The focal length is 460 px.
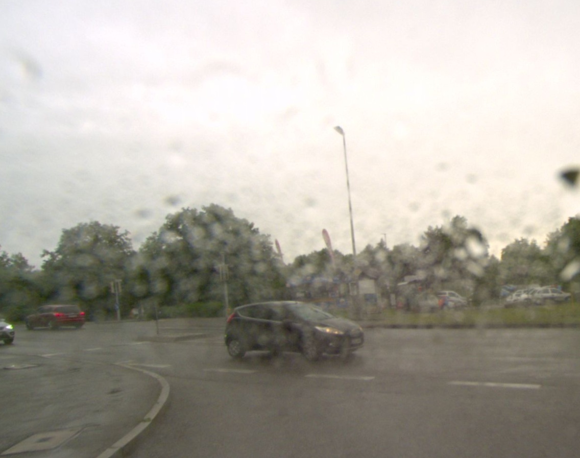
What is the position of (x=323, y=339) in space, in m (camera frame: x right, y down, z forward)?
(0.83, 2.60, 10.84)

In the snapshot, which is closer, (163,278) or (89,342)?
(89,342)

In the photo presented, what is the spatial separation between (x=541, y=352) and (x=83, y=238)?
65.4 meters

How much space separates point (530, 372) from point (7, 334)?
22.8m

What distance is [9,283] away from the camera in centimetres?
5159

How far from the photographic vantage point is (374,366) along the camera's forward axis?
1025 cm

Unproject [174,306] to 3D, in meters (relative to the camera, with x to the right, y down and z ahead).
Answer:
(-11.60, 8.59, 53.72)

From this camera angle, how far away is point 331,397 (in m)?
7.45

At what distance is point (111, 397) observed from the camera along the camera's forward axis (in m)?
8.62

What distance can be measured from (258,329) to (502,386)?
6692mm

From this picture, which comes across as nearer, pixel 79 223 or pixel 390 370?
pixel 390 370

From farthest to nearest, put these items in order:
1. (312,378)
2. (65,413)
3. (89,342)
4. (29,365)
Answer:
1. (89,342)
2. (29,365)
3. (312,378)
4. (65,413)

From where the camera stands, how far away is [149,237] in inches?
2273

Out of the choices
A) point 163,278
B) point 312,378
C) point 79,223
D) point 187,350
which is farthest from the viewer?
point 79,223

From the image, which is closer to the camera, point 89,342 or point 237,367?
point 237,367

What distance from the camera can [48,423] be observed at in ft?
23.3

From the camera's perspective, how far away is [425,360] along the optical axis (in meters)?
10.7

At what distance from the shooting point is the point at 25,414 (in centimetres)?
782

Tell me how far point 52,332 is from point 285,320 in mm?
23897

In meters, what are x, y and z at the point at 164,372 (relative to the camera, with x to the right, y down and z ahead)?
(-2.86, 3.50, 11.91)

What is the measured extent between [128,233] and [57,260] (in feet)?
46.3

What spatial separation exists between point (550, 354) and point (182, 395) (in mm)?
8466

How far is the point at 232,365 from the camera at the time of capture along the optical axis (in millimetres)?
12264
